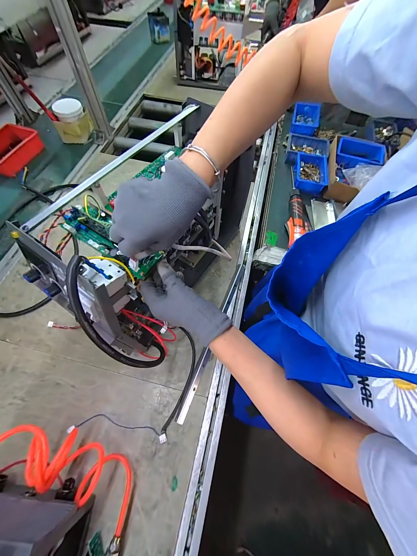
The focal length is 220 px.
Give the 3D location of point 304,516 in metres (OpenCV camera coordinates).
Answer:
(0.409, 1.013, 0.942)

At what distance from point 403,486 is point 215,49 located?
4.935 feet

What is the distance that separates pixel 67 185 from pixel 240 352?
2.667 ft

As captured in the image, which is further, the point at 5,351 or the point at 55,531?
the point at 5,351

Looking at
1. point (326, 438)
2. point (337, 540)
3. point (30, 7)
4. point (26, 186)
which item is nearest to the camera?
point (326, 438)

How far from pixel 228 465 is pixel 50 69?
2173 millimetres

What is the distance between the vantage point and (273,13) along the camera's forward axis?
102.2cm

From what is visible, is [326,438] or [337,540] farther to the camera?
[337,540]

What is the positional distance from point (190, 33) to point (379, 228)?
1.293m

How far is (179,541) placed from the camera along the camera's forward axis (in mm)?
388

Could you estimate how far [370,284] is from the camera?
0.186 m

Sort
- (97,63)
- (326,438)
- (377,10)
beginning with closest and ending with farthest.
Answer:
(377,10) → (326,438) → (97,63)

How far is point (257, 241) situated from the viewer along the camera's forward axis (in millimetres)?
669

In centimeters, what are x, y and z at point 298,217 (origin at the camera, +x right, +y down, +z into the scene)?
(26.3, -17.6, 64.9)

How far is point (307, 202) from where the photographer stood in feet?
2.319

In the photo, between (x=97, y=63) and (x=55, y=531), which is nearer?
(x=55, y=531)

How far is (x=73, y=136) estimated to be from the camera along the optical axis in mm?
849

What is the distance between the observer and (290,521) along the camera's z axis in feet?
3.071

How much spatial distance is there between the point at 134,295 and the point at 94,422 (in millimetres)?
310

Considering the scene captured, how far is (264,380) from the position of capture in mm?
285

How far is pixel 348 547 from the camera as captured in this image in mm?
866

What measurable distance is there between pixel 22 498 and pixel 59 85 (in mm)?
1554

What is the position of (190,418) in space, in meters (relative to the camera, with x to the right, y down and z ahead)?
(-0.039, 0.297, 0.468)
